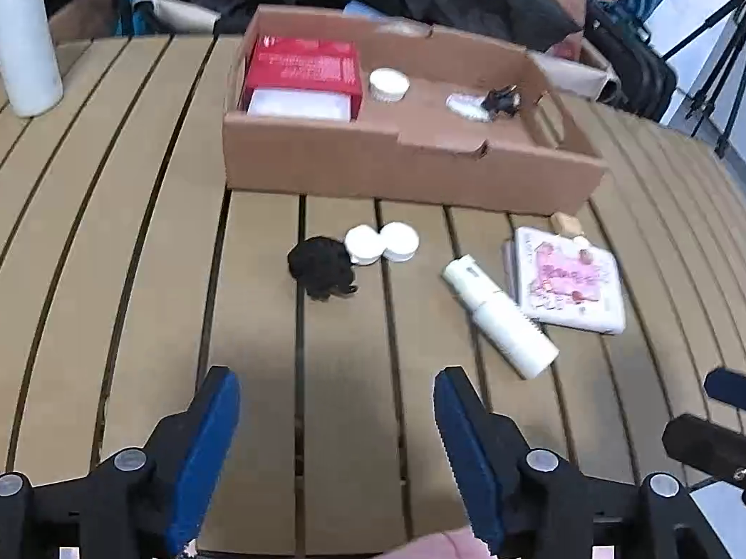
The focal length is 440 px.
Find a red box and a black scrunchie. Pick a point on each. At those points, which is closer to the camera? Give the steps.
Red box: at (303, 70), depth ≈ 36.9 cm
Black scrunchie: at (319, 265), depth ≈ 26.6 cm
Depths: 26.6 < 36.9
Closer: black scrunchie
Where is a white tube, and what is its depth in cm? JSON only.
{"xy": [499, 316], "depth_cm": 26.4}
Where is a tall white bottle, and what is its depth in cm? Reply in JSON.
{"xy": [14, 24], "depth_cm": 27.3}
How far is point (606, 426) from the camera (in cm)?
24.7
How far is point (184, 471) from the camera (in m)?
0.073
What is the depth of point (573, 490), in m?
0.063
